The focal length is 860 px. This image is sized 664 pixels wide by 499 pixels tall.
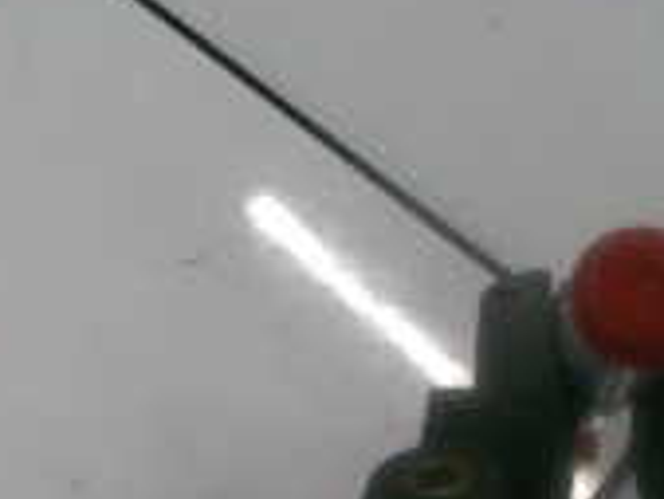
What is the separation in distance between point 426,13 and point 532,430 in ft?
0.598

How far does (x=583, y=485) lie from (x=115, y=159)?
0.415 feet

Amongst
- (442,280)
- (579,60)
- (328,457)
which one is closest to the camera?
(328,457)

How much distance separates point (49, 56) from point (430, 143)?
92mm

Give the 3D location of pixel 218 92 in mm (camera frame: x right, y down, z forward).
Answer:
(-26, -37, 220)

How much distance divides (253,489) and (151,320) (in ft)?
0.140

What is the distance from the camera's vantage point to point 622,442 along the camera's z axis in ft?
0.558

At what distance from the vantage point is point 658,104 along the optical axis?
221 mm

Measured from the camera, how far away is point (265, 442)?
6.80 inches

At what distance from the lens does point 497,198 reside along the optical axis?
0.205 m

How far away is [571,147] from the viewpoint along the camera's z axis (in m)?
0.213

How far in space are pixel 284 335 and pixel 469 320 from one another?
3.9 cm

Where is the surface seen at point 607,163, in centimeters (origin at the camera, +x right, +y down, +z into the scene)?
(6.9, -2.2, 21.0)

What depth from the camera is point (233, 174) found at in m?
0.207

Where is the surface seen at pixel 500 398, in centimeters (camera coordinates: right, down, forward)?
(1.5, 1.4, 7.7)

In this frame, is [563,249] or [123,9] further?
[123,9]

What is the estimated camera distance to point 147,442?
0.570 feet

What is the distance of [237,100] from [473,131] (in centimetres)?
5.7

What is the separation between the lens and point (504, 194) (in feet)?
0.675

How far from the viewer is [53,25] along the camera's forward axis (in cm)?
23.1

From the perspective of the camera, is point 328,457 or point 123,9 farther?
point 123,9

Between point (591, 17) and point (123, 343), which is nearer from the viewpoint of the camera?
point (123, 343)

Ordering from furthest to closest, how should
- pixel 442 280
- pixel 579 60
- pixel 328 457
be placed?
pixel 579 60 → pixel 442 280 → pixel 328 457
